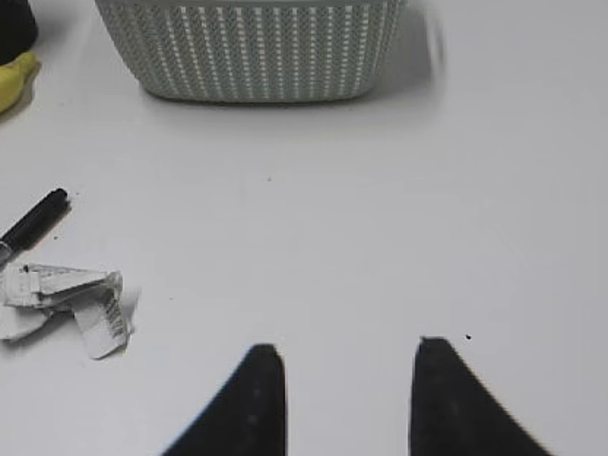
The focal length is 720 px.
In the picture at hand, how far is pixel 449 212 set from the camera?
16.93 inches

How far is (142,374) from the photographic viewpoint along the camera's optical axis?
369mm

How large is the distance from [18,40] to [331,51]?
23.4 centimetres

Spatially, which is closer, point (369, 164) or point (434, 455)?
point (434, 455)

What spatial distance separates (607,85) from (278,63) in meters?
0.234

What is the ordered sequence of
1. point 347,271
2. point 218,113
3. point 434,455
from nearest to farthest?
point 434,455 < point 347,271 < point 218,113

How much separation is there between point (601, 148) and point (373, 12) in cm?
17.3

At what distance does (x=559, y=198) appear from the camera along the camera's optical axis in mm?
435

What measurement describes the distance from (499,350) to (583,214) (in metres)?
0.114

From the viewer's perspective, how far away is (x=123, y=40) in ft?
1.514

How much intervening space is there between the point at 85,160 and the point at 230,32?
0.402 ft

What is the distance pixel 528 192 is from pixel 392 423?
178 millimetres

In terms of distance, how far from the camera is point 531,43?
534 millimetres

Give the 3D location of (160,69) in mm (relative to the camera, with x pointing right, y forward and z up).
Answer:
(-92, 474, 102)

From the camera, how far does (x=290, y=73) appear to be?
0.473 meters

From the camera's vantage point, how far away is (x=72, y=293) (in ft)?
1.232

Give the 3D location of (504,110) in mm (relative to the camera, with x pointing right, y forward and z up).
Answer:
(138, 488, 81)

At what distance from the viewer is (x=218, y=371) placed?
367 mm

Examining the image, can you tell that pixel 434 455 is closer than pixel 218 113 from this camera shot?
Yes

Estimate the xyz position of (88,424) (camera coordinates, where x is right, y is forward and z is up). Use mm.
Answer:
(-103, 353, -95)

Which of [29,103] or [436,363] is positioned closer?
[436,363]

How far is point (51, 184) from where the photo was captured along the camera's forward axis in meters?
0.457

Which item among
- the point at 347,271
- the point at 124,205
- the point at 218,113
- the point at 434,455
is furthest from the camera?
the point at 218,113
